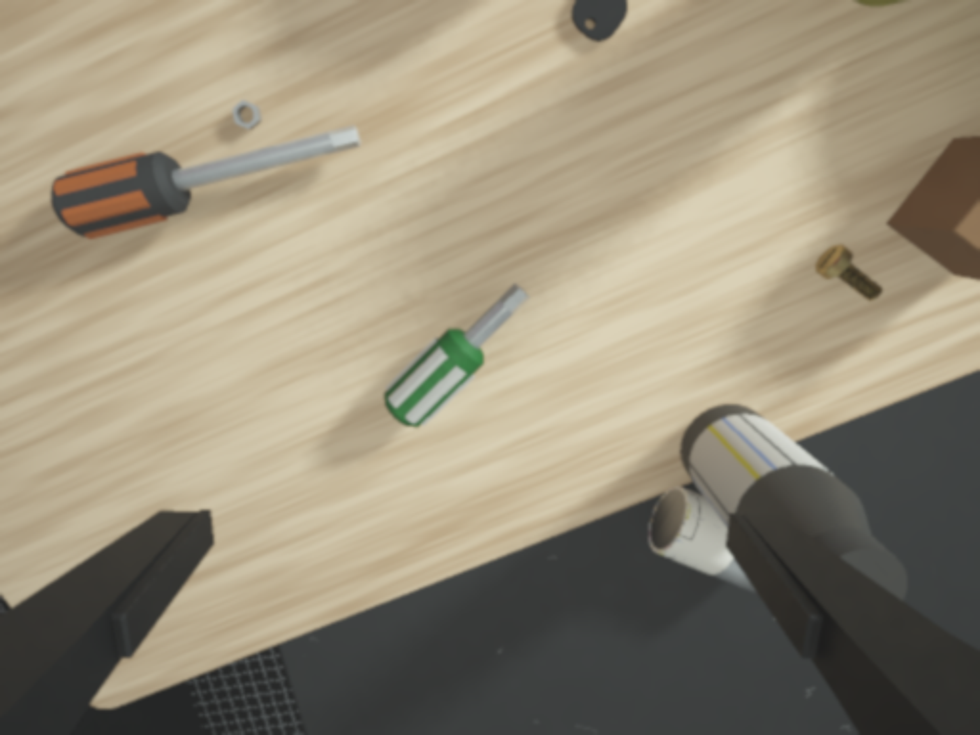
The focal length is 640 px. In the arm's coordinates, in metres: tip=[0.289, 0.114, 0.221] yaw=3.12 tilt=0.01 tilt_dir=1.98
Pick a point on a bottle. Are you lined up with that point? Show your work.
Bottle: at (783, 485)
Spot straight below the gripper: (473, 332)
Error right in the image ≈ 0.112 m
Error up in the image ≈ -0.040 m
Image right, in the arm's axes = (cos(yaw), sin(yaw)) = (cos(3.12), sin(3.12)) = (-1.000, 0.022)
Image up, in the arm's axes = (-sin(yaw), cos(yaw)) = (-0.022, -1.000)
Move = error right * image right + error up * image up = 0.112 * (-1.000, 0.022) + (-0.040) * (-0.022, -1.000) = (-0.111, 0.042) m
New position = tip + move = (0.289, 0.114) + (-0.111, 0.042) = (0.178, 0.156) m
Length of the move = sqrt((-0.111)^2 + 0.042^2) = 0.119 m
Lined up (within 0.02 m)? 0.119 >= 0.02, so no
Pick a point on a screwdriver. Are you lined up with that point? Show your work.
Screwdriver: at (446, 364)
Spot straight below the gripper: (473, 332)
Error right in the image ≈ -0.012 m
Error up in the image ≈ -0.012 m
Image right, in the arm's axes = (cos(yaw), sin(yaw)) = (cos(3.12), sin(3.12)) = (-1.000, 0.022)
Image up, in the arm's axes = (-sin(yaw), cos(yaw)) = (-0.022, -1.000)
Move = error right * image right + error up * image up = -0.012 * (-1.000, 0.022) + (-0.012) * (-0.022, -1.000) = (0.012, 0.012) m
New position = tip + move = (0.289, 0.114) + (0.012, 0.012) = (0.301, 0.126) m
Length of the move = sqrt(0.012^2 + 0.012^2) = 0.017 m
Lined up (within 0.02 m)? 0.017 < 0.02, so yes
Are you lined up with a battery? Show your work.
Battery: at (693, 534)
Spot straight below the gripper: (473, 332)
Error right in the image ≈ 0.100 m
Error up in the image ≈ -0.088 m
Image right, in the arm's axes = (cos(yaw), sin(yaw)) = (cos(3.12), sin(3.12)) = (-1.000, 0.022)
Image up, in the arm's axes = (-sin(yaw), cos(yaw)) = (-0.022, -1.000)
Move = error right * image right + error up * image up = 0.100 * (-1.000, 0.022) + (-0.088) * (-0.022, -1.000) = (-0.098, 0.090) m
New position = tip + move = (0.289, 0.114) + (-0.098, 0.090) = (0.191, 0.204) m
Length of the move = sqrt((-0.098)^2 + 0.090^2) = 0.133 m
Lined up (within 0.02 m)? 0.133 >= 0.02, so no
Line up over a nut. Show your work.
Nut: at (238, 115)
Spot straight below the gripper: (473, 332)
Error right in the image ≈ -0.097 m
Error up in the image ≈ 0.086 m
Image right, in the arm's axes = (cos(yaw), sin(yaw)) = (cos(3.12), sin(3.12)) = (-1.000, 0.022)
Image up, in the arm's axes = (-sin(yaw), cos(yaw)) = (-0.022, -1.000)
Move = error right * image right + error up * image up = -0.097 * (-1.000, 0.022) + 0.086 * (-0.022, -1.000) = (0.095, -0.088) m
New position = tip + move = (0.289, 0.114) + (0.095, -0.088) = (0.384, 0.026) m
Length of the move = sqrt(0.095^2 + (-0.088)^2) = 0.129 m
Lined up before the move (within 0.02 m)? 0.129 >= 0.02, so no
